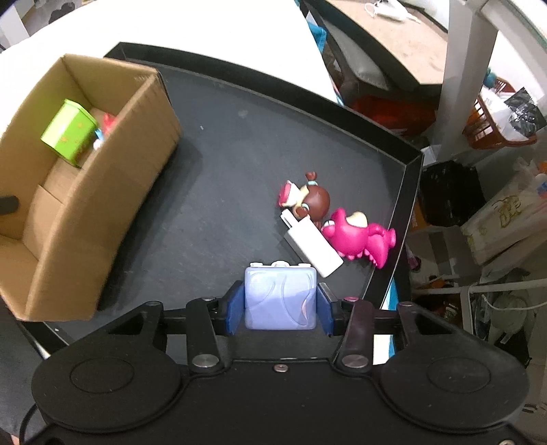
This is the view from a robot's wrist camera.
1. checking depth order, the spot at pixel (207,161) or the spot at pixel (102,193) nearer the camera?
The spot at pixel (102,193)
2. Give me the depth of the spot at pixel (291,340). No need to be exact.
0.21 m
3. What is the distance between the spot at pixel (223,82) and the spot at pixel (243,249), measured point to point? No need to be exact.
0.19 m
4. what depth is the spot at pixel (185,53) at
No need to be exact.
0.23 m
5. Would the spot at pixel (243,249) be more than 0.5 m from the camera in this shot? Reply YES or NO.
NO
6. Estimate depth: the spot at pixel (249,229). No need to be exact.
0.23 m
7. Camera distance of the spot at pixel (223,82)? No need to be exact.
0.26 m
